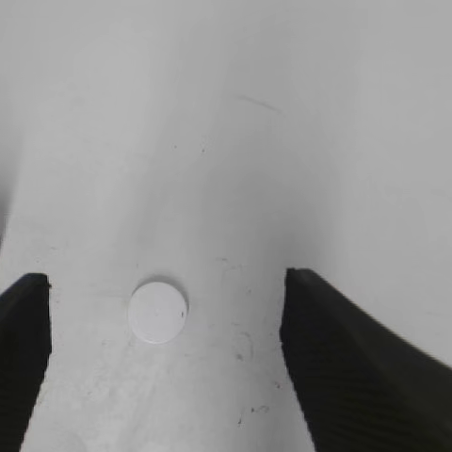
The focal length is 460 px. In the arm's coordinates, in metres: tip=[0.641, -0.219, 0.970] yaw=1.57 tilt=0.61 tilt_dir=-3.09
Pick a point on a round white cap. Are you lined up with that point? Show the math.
Round white cap: pixel (157, 310)
Spot straight below the gripper: (171, 297)
Gap right in the picture ≈ -0.010 m
Gap up in the picture ≈ -0.008 m
Picture right, in the arm's axes = (cos(yaw), sin(yaw)) = (cos(1.57), sin(1.57)) = (0.001, 1.000)
Picture up, in the arm's axes = (-sin(yaw), cos(yaw)) = (-1.000, 0.001)
Move = gap right × picture right + gap up × picture up = -0.010 × (0.001, 1.000) + (-0.008) × (-1.000, 0.001) = (0.008, -0.010) m
Target = tip + move = (0.641, -0.219) + (0.008, -0.010) = (0.649, -0.229) m
Distance to move = √(0.008² + (-0.010)²) = 0.013 m
Lined up (within 0.02 m)? 0.013 < 0.02, so yes
